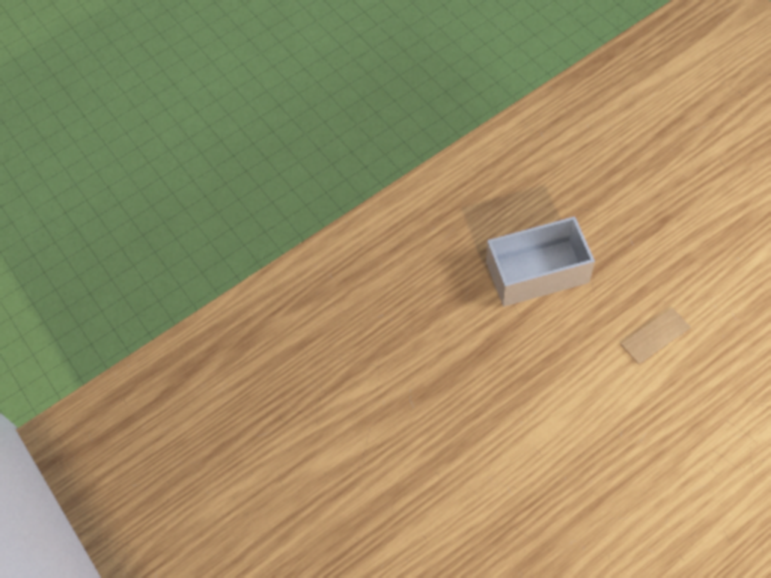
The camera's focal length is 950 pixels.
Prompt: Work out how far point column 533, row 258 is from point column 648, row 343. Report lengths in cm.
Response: roughly 16.5 cm

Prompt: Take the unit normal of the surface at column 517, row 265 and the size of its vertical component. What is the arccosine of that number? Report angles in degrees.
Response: roughly 0 degrees

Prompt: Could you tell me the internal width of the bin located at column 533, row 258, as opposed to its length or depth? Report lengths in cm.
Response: roughly 5.6 cm

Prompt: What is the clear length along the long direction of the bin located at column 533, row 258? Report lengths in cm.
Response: roughly 9.9 cm

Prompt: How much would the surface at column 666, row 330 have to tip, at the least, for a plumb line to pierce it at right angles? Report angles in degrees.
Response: roughly 0 degrees

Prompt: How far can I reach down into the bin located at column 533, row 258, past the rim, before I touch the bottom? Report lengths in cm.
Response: roughly 4.8 cm

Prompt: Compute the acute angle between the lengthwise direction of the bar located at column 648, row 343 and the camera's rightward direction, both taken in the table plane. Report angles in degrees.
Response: roughly 34 degrees

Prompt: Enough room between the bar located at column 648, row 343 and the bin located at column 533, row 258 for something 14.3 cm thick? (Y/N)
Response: N

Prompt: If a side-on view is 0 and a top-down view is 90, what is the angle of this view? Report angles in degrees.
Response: roughly 62 degrees

